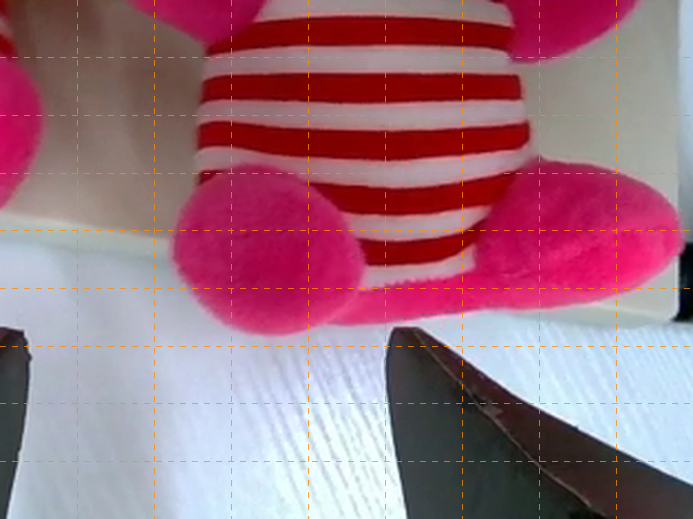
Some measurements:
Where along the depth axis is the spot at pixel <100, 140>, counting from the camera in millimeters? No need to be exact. 239 millimetres
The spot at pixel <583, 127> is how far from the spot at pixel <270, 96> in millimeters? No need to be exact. 123 millimetres
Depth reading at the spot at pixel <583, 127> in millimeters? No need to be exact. 279 millimetres
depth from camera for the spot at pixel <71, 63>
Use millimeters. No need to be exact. 240 millimetres
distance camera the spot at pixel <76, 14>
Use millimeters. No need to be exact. 242 millimetres
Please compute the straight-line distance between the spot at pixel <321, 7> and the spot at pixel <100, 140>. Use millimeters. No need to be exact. 83 millimetres
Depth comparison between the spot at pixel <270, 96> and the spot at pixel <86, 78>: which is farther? the spot at pixel <86, 78>
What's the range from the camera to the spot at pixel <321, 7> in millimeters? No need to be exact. 192 millimetres
